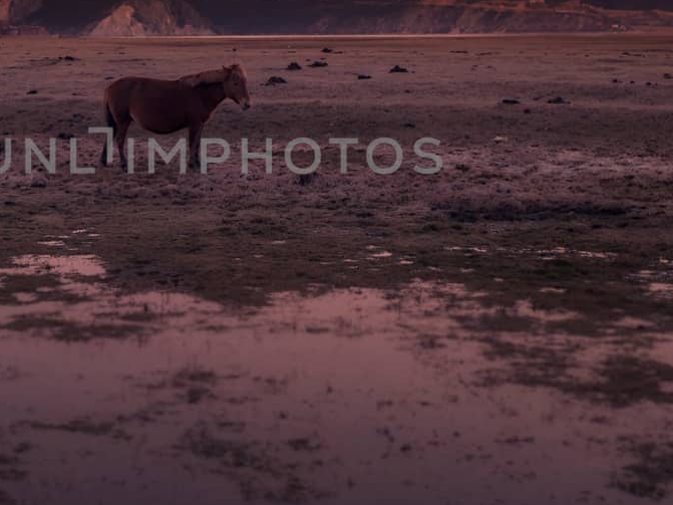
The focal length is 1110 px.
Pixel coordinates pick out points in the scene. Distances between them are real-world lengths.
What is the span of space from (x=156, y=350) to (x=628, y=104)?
74.4ft

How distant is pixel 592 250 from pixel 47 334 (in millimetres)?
7741

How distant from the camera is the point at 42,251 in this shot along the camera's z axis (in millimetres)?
14210

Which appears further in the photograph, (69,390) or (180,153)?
(180,153)

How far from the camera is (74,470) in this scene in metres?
7.14

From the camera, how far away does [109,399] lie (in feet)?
28.1

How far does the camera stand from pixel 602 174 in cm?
2136

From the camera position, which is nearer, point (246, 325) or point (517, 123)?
point (246, 325)

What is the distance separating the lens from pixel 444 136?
84.0 ft

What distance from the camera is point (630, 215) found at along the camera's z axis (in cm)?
1780

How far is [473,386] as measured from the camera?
30.3 feet

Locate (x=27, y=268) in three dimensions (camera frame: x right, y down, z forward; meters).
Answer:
(-3.75, 0.21, 13.20)

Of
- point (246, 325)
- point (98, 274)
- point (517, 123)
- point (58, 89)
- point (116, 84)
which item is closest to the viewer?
point (246, 325)

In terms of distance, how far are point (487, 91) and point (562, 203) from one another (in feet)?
55.8

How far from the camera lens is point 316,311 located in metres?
11.5

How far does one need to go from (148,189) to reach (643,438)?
12.8m

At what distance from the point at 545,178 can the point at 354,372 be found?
12.2 m

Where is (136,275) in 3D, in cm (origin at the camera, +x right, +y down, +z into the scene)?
(-235, 28, 1296)

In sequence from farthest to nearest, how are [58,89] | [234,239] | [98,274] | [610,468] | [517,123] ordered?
[58,89] → [517,123] → [234,239] → [98,274] → [610,468]

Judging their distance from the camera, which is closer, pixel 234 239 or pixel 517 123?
pixel 234 239

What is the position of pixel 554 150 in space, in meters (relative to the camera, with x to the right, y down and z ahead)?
(4.55, -2.19, 23.93)

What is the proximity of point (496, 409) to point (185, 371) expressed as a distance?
2.56m

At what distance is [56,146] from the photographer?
24366 mm
